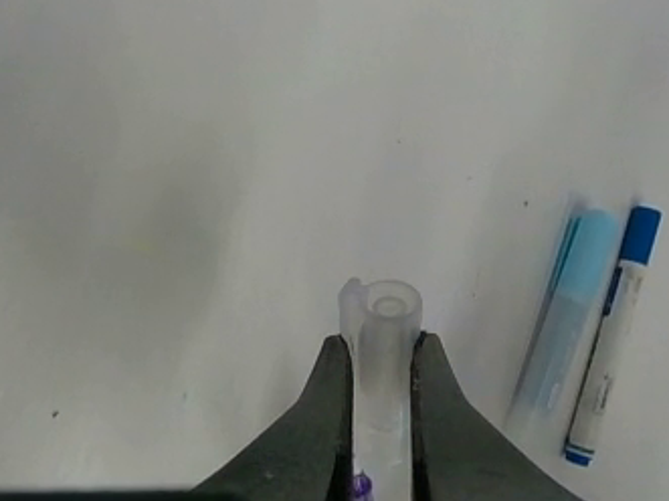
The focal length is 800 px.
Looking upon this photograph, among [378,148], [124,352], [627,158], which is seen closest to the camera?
[124,352]

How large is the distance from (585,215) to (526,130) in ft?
0.201

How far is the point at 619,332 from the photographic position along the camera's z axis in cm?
41.5

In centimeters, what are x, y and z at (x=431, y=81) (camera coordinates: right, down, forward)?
(3.6, -6.2, 29.1)

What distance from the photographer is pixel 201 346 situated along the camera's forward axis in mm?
239

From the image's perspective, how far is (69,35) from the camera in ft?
0.643

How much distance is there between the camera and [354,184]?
272mm

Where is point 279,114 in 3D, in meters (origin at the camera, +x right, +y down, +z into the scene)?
(-0.016, -0.042, 0.245)

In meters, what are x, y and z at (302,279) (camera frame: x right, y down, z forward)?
(-0.010, 0.010, 0.263)

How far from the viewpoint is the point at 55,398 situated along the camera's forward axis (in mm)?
210

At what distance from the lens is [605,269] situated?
41.6 centimetres

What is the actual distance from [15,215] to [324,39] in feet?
0.359

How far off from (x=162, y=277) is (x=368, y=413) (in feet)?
0.310

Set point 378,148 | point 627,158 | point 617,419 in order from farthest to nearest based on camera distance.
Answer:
point 617,419
point 627,158
point 378,148

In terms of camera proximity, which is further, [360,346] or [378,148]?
[378,148]

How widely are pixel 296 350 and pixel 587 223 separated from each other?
6.90 inches

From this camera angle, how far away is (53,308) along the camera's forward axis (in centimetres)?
20.6

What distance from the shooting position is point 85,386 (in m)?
0.216

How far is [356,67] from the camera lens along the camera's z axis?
26.4cm

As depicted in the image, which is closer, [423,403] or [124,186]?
[423,403]

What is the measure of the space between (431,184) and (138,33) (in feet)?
0.430

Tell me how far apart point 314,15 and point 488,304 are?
0.154 metres

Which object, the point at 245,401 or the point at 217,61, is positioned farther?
the point at 245,401
